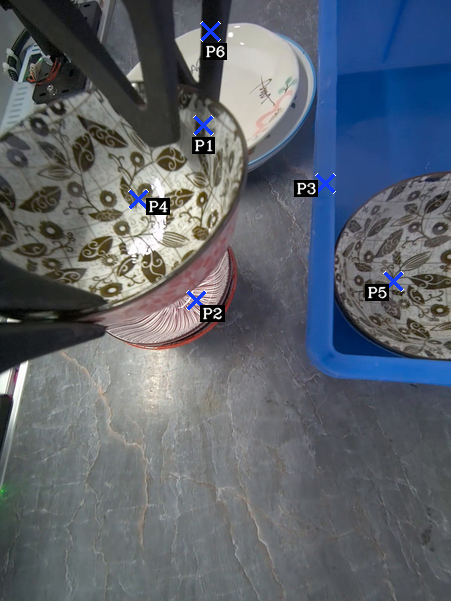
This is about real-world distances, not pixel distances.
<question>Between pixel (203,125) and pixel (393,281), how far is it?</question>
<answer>about 0.171 m</answer>
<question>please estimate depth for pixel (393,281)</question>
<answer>about 0.202 m</answer>
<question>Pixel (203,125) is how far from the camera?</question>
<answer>about 0.124 m</answer>
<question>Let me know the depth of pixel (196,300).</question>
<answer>about 0.185 m</answer>
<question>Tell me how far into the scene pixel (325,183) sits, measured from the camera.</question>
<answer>about 0.166 m</answer>
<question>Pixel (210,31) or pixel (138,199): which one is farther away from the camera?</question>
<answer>pixel (138,199)</answer>
